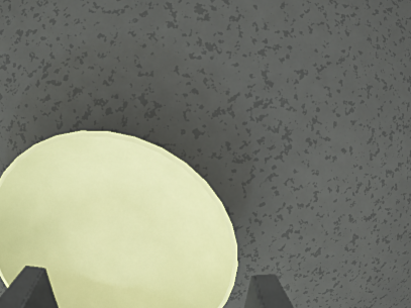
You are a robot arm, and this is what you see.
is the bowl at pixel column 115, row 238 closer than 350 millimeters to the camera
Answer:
yes
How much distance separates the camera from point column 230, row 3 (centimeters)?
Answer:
The depth of point column 230, row 3 is 16.8 centimeters.
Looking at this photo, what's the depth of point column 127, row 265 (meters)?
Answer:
From where the picture was taken, point column 127, row 265 is about 0.196 meters away.
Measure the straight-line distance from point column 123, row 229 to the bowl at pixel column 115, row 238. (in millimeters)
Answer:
A straight line from point column 123, row 229 to the bowl at pixel column 115, row 238 would be 10 millimeters long.
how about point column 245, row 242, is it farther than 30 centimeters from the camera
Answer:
no
